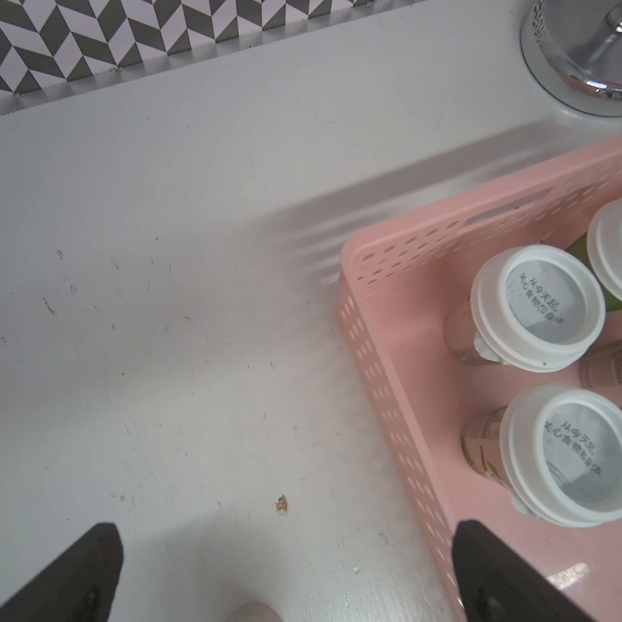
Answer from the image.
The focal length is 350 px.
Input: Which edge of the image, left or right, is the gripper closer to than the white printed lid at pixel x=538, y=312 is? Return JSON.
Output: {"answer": "left"}
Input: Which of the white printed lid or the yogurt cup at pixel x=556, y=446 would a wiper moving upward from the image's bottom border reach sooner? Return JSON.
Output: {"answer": "the yogurt cup"}
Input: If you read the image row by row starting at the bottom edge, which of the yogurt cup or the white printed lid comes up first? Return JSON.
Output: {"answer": "the yogurt cup"}
